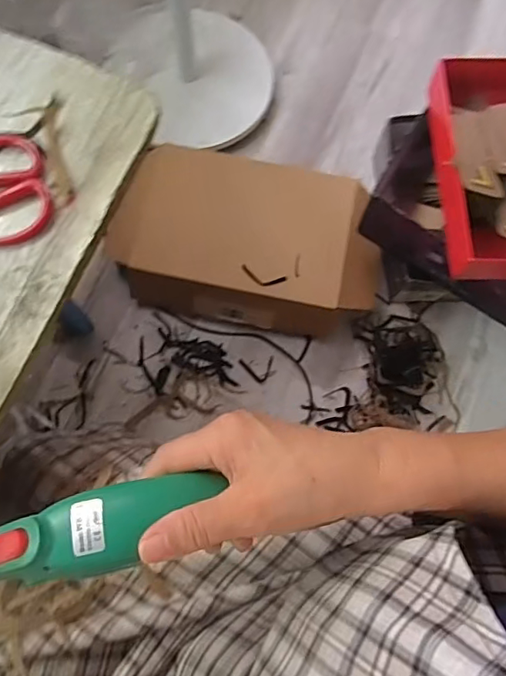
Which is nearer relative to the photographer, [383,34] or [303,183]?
[303,183]

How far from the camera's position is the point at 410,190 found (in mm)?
915

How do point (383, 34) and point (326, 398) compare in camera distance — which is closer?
point (326, 398)

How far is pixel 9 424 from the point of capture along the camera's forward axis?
856 millimetres

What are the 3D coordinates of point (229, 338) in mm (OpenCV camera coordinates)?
(-43, 1, 981)

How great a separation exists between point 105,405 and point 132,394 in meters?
0.050

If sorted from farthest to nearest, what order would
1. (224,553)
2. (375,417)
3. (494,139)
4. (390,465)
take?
(375,417) > (494,139) > (224,553) > (390,465)

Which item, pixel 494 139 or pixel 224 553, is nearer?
pixel 224 553

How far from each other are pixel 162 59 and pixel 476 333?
831 millimetres

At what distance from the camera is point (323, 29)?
4.023ft

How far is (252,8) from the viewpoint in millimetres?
1225

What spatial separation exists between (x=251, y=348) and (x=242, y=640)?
0.652 metres

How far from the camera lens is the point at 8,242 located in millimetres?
442

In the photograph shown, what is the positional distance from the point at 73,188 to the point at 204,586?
0.341 meters

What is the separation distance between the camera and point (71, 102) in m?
0.474

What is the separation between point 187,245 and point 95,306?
223 millimetres

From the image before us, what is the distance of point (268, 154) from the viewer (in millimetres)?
1103

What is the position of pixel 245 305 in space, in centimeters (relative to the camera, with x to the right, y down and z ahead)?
(-1.4, -5.7, 94.8)

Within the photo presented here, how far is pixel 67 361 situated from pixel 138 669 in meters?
0.656

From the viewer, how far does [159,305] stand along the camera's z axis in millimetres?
980

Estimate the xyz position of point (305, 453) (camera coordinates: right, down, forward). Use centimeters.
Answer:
(2.6, 5.8, 27.2)

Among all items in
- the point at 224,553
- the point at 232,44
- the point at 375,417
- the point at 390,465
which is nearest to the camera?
the point at 390,465

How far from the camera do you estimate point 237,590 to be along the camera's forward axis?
400 millimetres
